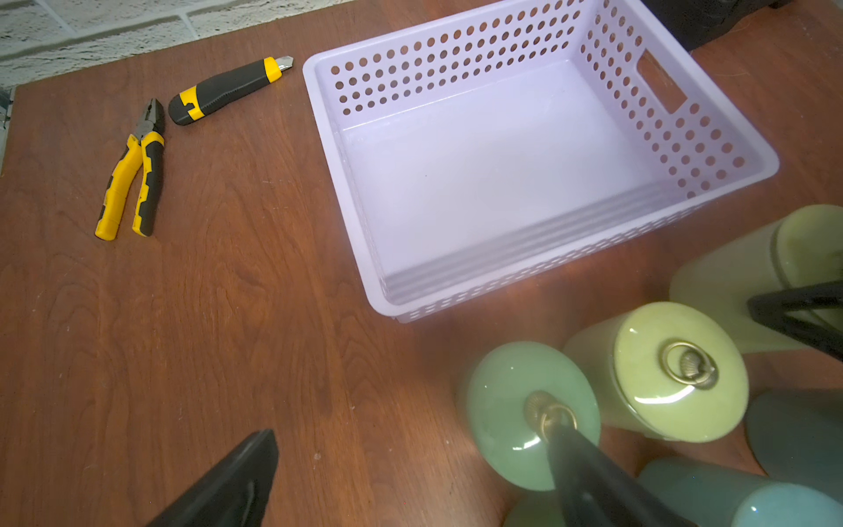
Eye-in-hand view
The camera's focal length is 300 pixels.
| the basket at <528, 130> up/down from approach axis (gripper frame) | up: 0.07m |
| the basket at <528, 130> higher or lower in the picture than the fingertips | higher |
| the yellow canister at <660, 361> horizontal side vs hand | right |
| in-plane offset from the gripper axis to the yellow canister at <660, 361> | right: 0.15m, down: 0.04m |
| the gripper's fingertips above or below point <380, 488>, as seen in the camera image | above |
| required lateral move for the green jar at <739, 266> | right |
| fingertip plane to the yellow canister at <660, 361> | 0.07m |
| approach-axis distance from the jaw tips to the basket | 0.32m |
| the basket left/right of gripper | right |
